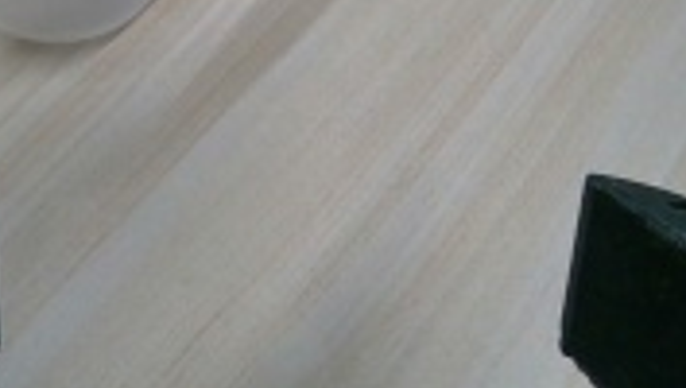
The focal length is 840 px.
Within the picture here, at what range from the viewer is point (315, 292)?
0.522 ft

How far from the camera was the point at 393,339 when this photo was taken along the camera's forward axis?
0.519 feet

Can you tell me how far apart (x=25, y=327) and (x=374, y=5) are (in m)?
0.107

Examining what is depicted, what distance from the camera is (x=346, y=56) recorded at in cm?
18.8

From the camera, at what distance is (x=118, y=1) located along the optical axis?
6.32 inches

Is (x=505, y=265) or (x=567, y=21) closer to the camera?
(x=505, y=265)

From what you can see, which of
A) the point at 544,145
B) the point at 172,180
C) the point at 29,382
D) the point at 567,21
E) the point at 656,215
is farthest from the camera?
the point at 567,21

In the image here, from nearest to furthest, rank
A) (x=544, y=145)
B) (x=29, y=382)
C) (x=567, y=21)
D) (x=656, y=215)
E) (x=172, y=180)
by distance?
(x=656, y=215) < (x=29, y=382) < (x=172, y=180) < (x=544, y=145) < (x=567, y=21)

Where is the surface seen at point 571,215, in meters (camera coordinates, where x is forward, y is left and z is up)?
(0.181, -0.045, -0.004)

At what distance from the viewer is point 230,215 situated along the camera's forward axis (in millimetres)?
163

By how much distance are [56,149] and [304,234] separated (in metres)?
0.052

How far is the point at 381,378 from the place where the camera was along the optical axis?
15.4cm

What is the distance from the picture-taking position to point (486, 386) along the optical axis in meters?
0.158

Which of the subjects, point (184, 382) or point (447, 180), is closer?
point (184, 382)

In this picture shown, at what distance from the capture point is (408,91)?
0.615ft

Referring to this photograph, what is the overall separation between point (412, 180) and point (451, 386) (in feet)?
0.139

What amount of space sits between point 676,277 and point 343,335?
80 mm

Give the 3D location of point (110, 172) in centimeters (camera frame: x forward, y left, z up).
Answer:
(16.1, 4.6, 0.4)

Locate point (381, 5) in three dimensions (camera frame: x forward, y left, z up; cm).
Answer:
(19.8, -0.8, 4.4)

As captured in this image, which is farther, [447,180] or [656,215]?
[447,180]

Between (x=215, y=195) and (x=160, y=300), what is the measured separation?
2.4cm

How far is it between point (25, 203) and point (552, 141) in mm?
111

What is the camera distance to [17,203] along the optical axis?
153 mm
